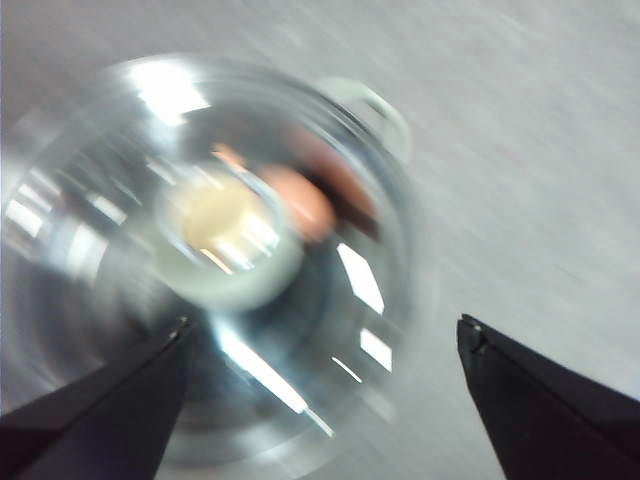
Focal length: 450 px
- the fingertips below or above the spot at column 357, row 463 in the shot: above
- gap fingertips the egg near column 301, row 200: 0.195 meters
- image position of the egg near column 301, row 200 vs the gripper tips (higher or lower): higher
